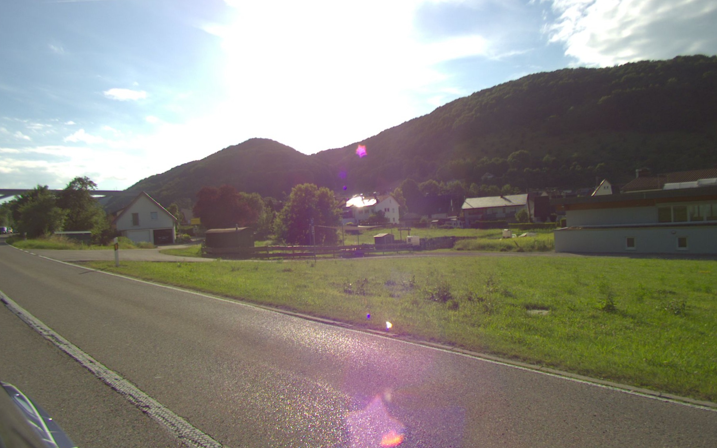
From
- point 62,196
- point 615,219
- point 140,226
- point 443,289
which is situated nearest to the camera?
point 443,289

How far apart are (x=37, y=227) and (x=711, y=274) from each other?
53583 mm

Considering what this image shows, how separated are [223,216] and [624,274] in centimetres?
6092

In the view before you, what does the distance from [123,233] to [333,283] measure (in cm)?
5323

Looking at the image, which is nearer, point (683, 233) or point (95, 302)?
point (95, 302)

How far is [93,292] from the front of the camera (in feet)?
28.9

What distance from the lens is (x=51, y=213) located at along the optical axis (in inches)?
1650

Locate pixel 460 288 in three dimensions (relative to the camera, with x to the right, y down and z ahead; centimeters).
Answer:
(275, 170, 1063)

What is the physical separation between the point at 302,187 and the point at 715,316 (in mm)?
51959

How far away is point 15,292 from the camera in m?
9.00

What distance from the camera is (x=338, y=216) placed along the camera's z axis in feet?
182

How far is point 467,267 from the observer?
19.9m

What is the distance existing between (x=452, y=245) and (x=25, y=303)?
43977 mm

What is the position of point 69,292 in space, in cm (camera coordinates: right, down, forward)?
(-677, 155, 897)

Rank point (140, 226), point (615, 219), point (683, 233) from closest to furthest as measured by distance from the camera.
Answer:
point (683, 233)
point (615, 219)
point (140, 226)

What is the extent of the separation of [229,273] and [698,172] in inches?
2243

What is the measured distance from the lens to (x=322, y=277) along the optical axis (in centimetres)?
1476

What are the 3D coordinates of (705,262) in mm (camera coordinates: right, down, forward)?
(19242, 2091, 22260)

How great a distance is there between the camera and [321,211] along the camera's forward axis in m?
56.1

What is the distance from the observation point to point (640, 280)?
1512cm

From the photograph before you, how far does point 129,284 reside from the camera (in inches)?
393

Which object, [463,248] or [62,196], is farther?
[62,196]

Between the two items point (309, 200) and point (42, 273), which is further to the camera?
point (309, 200)
